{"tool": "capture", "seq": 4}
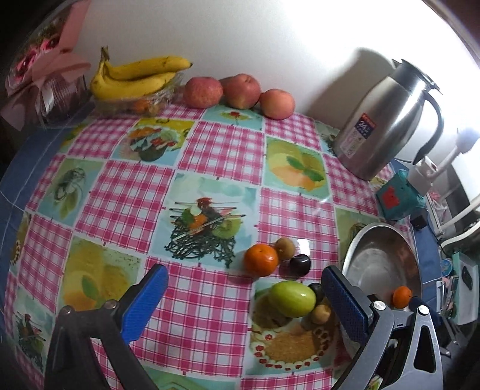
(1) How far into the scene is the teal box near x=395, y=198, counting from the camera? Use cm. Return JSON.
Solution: {"result_cm": 27}
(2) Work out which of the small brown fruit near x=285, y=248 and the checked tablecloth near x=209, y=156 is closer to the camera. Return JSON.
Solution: {"result": "small brown fruit"}
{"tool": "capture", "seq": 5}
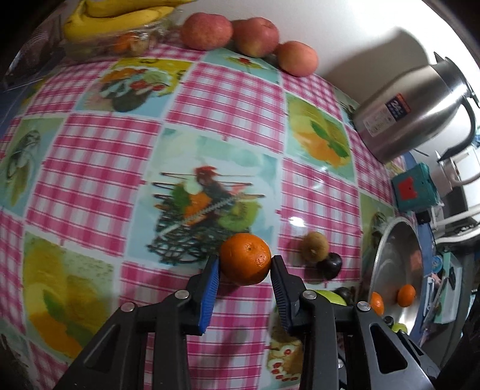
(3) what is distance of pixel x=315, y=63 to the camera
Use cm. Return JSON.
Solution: {"result_cm": 22}
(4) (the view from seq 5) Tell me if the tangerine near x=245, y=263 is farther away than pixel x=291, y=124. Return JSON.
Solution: {"result": false}
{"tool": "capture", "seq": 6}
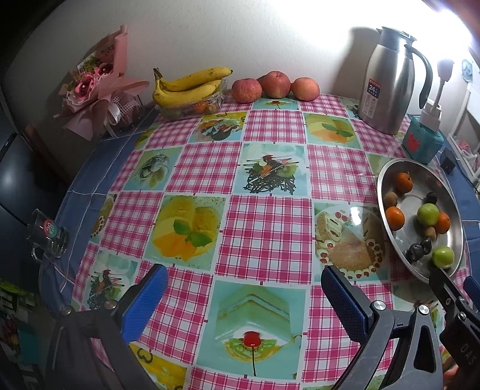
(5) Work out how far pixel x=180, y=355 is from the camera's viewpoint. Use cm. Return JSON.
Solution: {"result_cm": 17}
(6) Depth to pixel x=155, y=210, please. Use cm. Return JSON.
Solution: {"result_cm": 30}
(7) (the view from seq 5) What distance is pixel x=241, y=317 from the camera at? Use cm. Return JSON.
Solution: {"result_cm": 13}
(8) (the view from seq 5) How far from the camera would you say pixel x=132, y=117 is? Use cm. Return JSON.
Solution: {"result_cm": 14}
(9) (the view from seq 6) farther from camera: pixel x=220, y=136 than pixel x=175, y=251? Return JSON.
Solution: {"result": true}
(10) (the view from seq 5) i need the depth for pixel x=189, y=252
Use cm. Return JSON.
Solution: {"result_cm": 13}
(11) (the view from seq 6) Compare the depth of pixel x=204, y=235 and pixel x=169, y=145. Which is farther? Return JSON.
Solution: {"result": "pixel x=169, y=145"}
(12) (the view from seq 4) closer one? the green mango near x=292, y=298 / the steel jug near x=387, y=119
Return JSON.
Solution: {"result": "green mango"}
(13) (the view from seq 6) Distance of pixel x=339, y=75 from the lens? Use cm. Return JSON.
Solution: {"result_cm": 36}
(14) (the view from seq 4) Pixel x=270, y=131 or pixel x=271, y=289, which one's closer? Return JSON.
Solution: {"result": "pixel x=271, y=289"}
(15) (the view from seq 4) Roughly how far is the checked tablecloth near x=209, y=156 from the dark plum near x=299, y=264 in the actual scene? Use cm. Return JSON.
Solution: {"result_cm": 20}
